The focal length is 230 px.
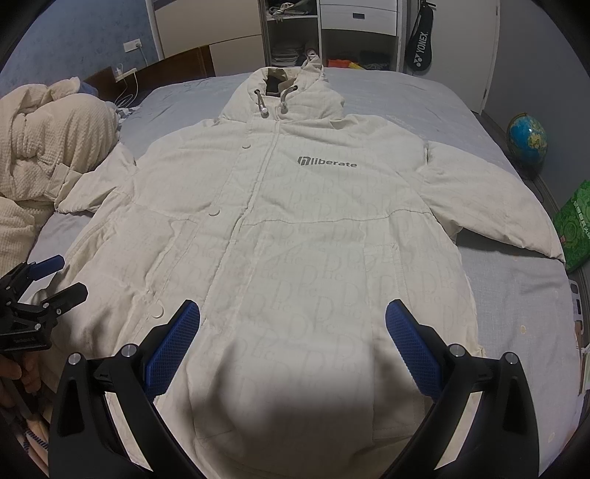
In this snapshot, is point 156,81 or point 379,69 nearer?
point 156,81

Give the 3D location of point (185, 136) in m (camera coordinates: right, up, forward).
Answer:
(-0.227, 0.218, 0.393)

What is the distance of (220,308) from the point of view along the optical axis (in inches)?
7.25

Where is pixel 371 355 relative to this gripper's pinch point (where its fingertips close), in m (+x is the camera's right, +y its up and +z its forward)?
(0.052, -0.043, 0.009)

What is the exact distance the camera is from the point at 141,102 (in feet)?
2.877

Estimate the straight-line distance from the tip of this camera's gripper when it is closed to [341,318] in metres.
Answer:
0.051

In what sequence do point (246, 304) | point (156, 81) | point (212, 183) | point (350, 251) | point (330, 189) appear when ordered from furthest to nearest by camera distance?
1. point (156, 81)
2. point (212, 183)
3. point (330, 189)
4. point (350, 251)
5. point (246, 304)

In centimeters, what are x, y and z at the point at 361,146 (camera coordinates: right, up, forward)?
(10.4, 14.9, 32.2)

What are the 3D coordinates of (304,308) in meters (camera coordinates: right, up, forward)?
(0.007, -0.052, 0.172)

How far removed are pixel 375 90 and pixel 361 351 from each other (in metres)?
0.736

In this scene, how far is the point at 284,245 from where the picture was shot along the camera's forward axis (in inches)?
8.91

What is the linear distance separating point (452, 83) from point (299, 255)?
2.279 m

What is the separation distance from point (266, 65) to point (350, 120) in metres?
1.357

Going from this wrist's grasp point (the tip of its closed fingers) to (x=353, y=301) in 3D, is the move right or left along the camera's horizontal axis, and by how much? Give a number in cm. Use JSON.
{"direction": "right", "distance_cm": 4.4}

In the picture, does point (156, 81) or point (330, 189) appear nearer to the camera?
point (330, 189)

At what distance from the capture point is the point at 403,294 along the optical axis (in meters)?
0.164

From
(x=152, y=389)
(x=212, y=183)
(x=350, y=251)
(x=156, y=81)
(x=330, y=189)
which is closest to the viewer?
(x=152, y=389)

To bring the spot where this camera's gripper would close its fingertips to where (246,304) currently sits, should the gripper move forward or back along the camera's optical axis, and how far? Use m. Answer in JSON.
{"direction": "forward", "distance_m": 0.054}

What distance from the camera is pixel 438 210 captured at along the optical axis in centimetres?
22.6

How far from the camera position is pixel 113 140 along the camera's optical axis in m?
0.596

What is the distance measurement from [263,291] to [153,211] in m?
0.218

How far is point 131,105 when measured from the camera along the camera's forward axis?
35.11 inches

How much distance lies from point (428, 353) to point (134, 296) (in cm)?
25.5

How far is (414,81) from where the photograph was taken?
2.108 feet

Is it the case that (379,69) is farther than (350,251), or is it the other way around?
(379,69)

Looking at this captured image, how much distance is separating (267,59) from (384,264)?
5.429 feet

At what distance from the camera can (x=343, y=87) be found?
589 millimetres
